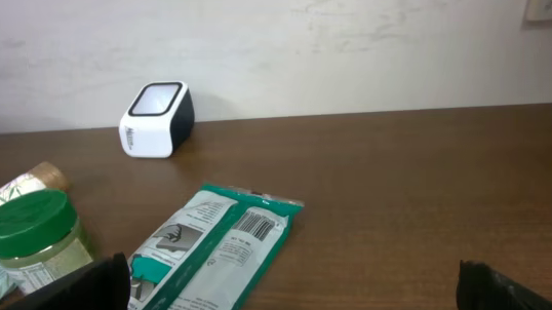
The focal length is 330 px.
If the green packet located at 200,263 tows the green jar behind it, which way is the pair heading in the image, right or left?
Right
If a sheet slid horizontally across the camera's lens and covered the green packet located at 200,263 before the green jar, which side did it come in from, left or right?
Right
